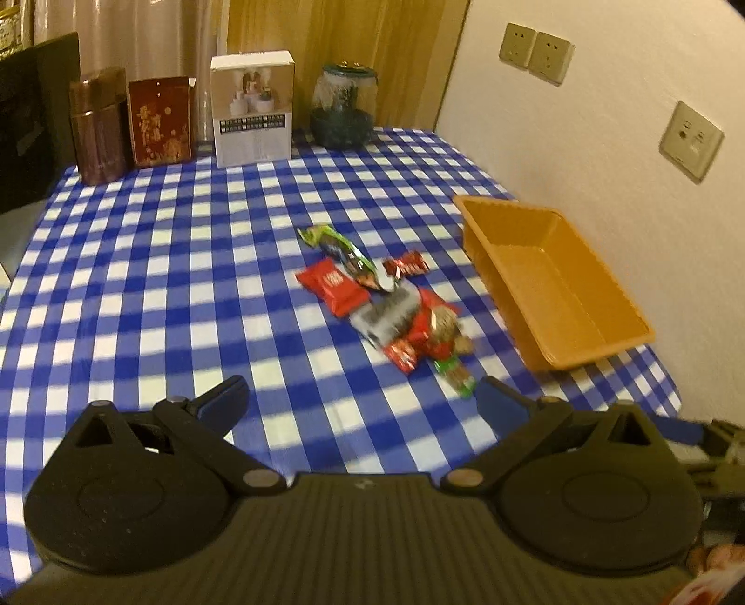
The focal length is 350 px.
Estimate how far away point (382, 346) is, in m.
0.33
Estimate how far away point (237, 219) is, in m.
0.45
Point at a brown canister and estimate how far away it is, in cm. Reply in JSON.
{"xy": [99, 118], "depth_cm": 38.4}
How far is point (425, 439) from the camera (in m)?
0.28
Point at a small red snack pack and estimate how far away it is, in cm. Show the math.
Pixel: (342, 295)
Edge pixels: (311, 266), (356, 308)
Span in the image = sqrt((356 - 311)^2 + (308 - 266)^2) = 62 px
Physical span ≈ 6.8 cm
Distance = focal length * physical span / span in the image = 350 * 6.8 / 62 = 38.4 cm
